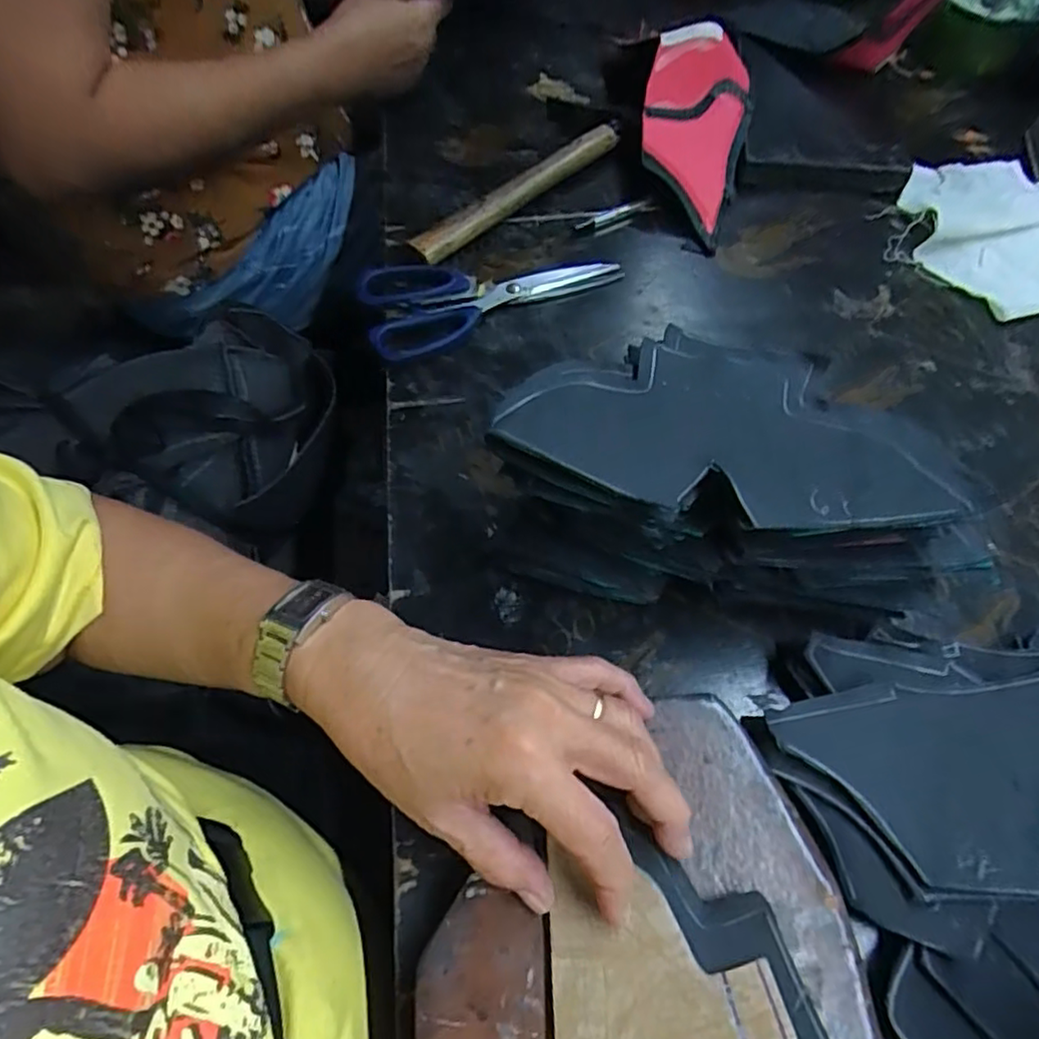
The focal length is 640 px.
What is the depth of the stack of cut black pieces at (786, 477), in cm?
31.4
